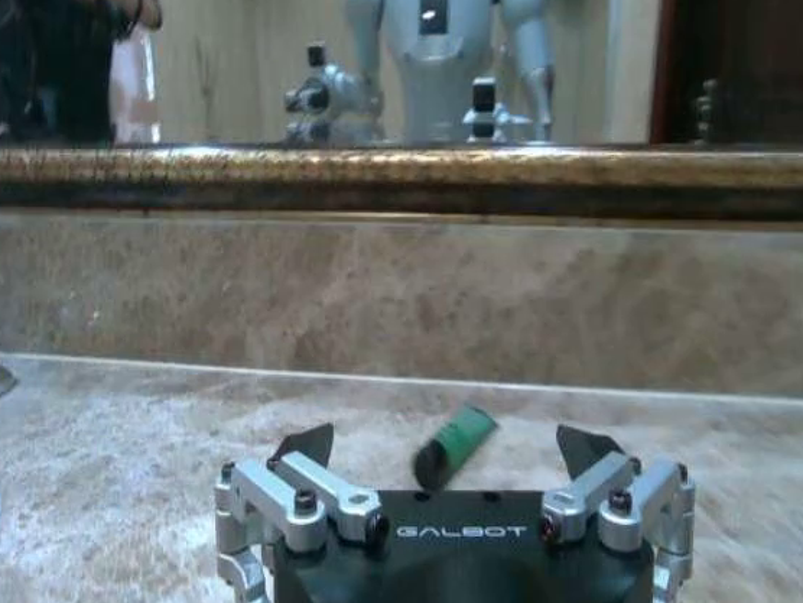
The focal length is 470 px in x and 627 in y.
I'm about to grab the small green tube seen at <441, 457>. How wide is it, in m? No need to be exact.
0.03 m

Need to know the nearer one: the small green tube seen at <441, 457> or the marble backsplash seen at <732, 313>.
the small green tube

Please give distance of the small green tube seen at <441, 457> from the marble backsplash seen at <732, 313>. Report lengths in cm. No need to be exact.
29 cm

